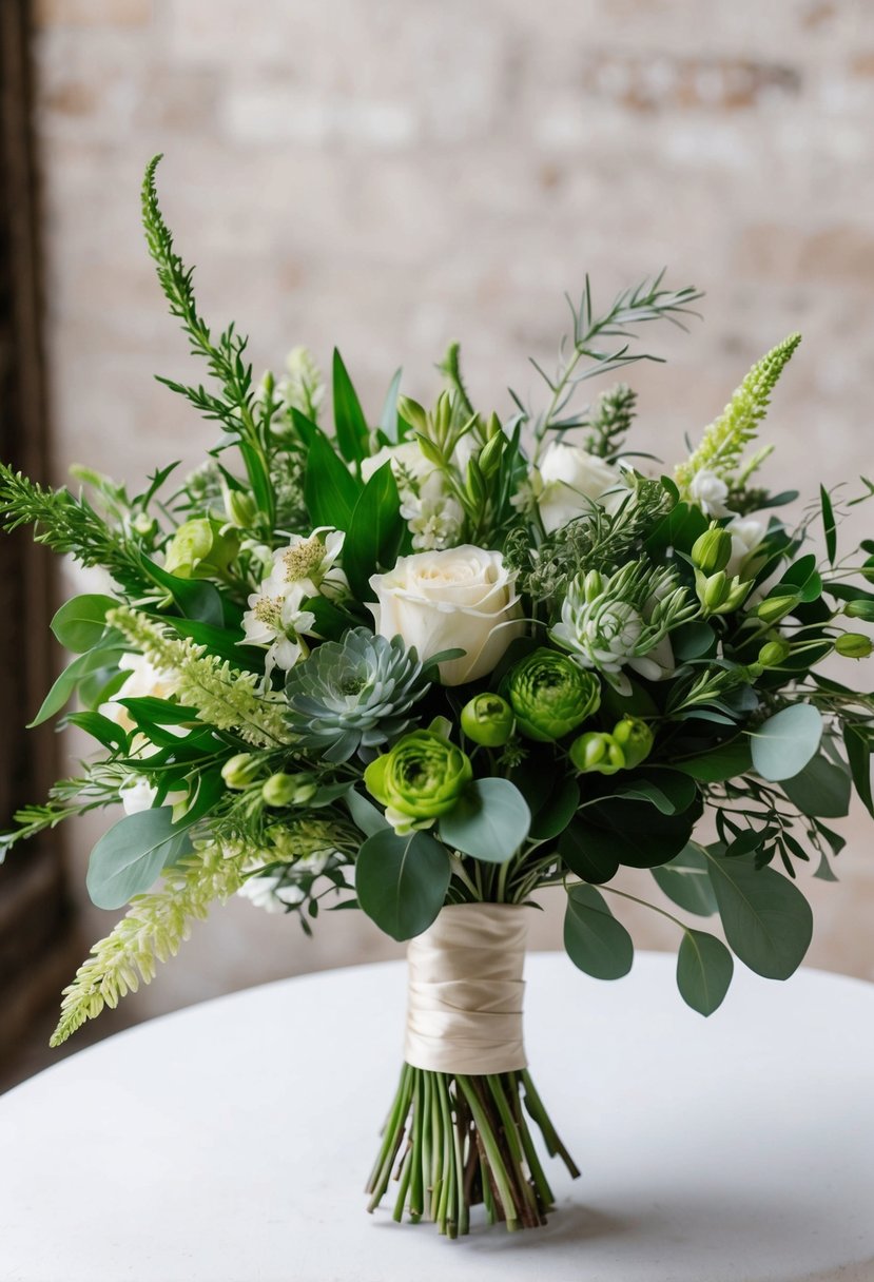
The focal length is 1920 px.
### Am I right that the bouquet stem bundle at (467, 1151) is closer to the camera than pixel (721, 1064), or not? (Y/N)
Y.

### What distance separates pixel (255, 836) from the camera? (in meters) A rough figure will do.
I'd say 0.76 m.

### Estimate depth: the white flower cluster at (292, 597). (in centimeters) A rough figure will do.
78 cm or so.

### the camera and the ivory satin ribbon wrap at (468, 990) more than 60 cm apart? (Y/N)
Y.

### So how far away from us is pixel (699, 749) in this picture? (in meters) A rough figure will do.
0.80 m, roughly.

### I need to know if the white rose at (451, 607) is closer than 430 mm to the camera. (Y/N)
N.

